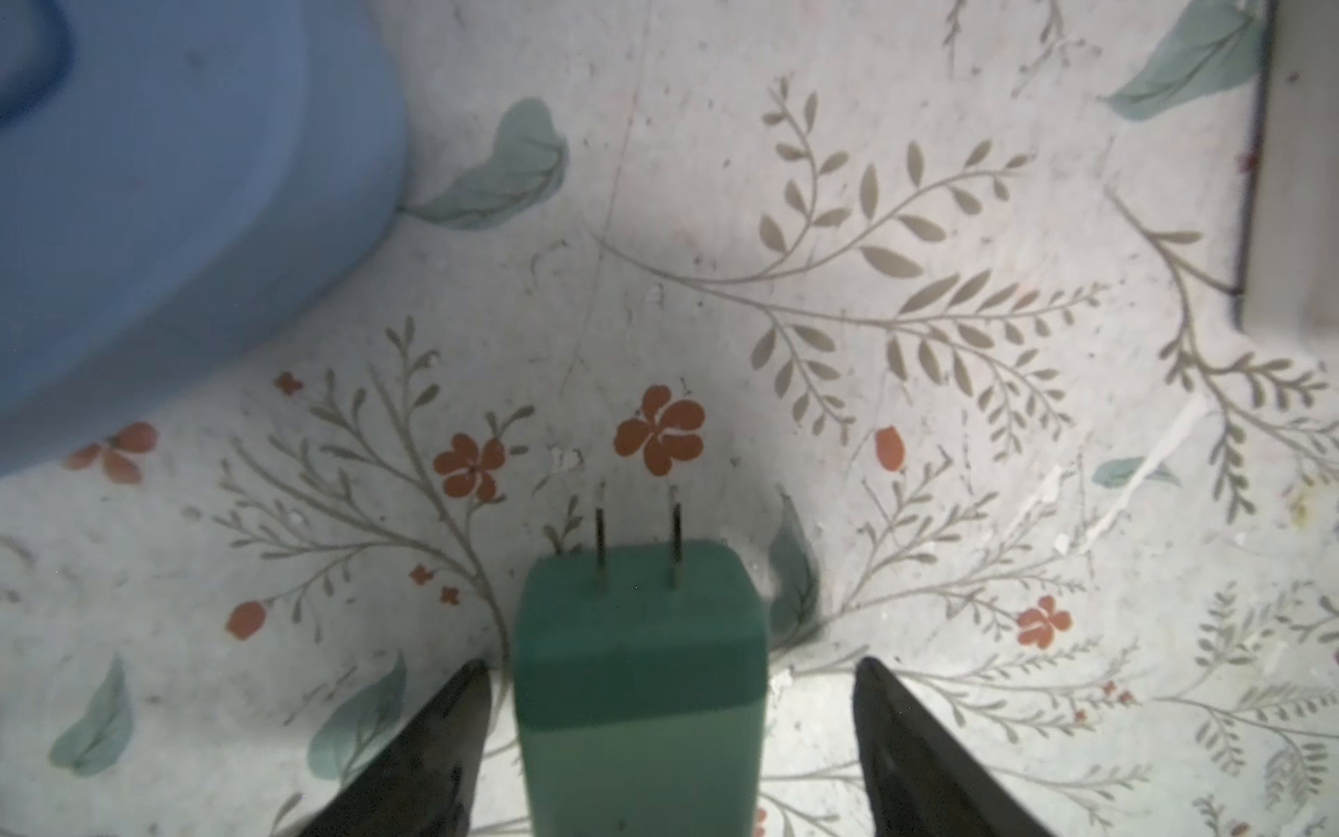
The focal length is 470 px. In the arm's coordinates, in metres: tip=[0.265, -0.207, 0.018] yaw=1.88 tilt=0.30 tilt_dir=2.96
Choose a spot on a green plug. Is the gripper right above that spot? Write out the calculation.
Green plug: at (639, 623)
Where the gripper would land: (666, 690)
Gap right in the image ≈ -0.006 m
Gap up in the image ≈ 0.023 m
Image right, in the arm's axes = (cos(yaw), sin(yaw)) = (cos(1.88), sin(1.88)) = (-0.304, 0.953)
Image up, in the arm's axes = (-sin(yaw), cos(yaw)) = (-0.953, -0.304)
Move = gap right * image right + gap up * image up = -0.006 * (-0.304, 0.953) + 0.023 * (-0.953, -0.304) = (-0.020, -0.013) m
Target = tip + move = (0.265, -0.207) + (-0.020, -0.013) = (0.245, -0.220) m
Distance to move = sqrt((-0.020)^2 + (-0.013)^2) = 0.024 m
Lined up (within 0.02 m)? 0.024 >= 0.02, so no
